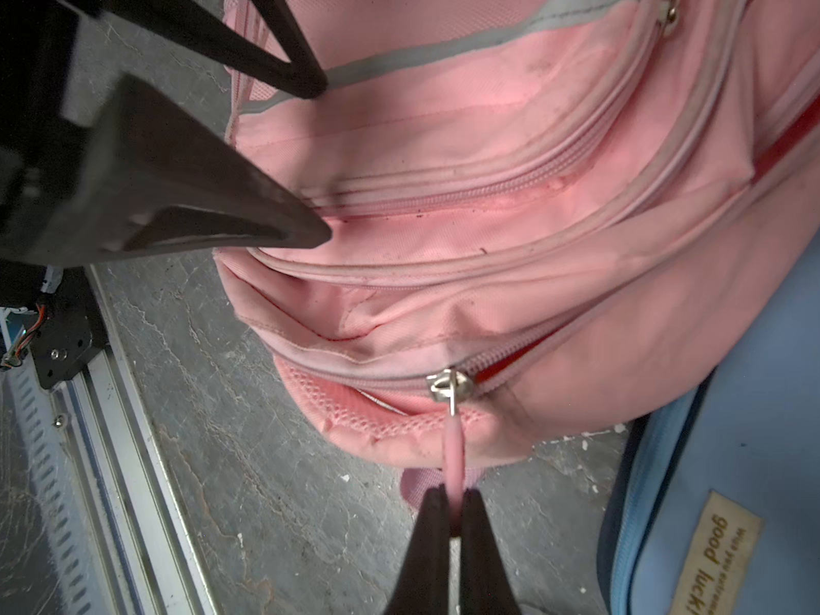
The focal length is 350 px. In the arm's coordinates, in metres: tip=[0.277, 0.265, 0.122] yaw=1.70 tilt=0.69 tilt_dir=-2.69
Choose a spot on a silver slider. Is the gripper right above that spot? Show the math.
Silver slider: pixel (449, 385)
Going straight down, the gripper lands at: (500, 434)
Error right in the picture ≈ -0.002 m
Error up in the picture ≈ 0.030 m
Picture right, in the arm's axes = (cos(yaw), sin(yaw)) = (cos(1.70), sin(1.70)) = (-0.129, 0.992)
Picture up, in the arm's axes = (-sin(yaw), cos(yaw)) = (-0.992, -0.129)
Move = error right · picture right + error up · picture up = -0.002 · (-0.129, 0.992) + 0.030 · (-0.992, -0.129) = (-0.030, -0.006) m
Goal = tip + move = (0.277, 0.265) + (-0.030, -0.006) = (0.247, 0.259) m
Distance to move = √((-0.030)² + (-0.006)²) = 0.031 m
Lined up (within 0.02 m)? 0.031 ≥ 0.02, so no
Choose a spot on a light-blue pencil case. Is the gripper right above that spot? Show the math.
Light-blue pencil case: pixel (806, 373)
Going straight down, the gripper lands at: (500, 434)
Error right in the picture ≈ 0.117 m
Error up in the picture ≈ 0.032 m
Picture right, in the arm's axes = (cos(yaw), sin(yaw)) = (cos(1.70), sin(1.70)) = (-0.129, 0.992)
Picture up, in the arm's axes = (-sin(yaw), cos(yaw)) = (-0.992, -0.129)
Move = error right · picture right + error up · picture up = 0.117 · (-0.129, 0.992) + 0.032 · (-0.992, -0.129) = (-0.047, 0.112) m
Goal = tip + move = (0.277, 0.265) + (-0.047, 0.112) = (0.230, 0.377) m
Distance to move = √((-0.047)² + 0.112²) = 0.121 m
Lined up (within 0.02 m)? 0.121 ≥ 0.02, so no
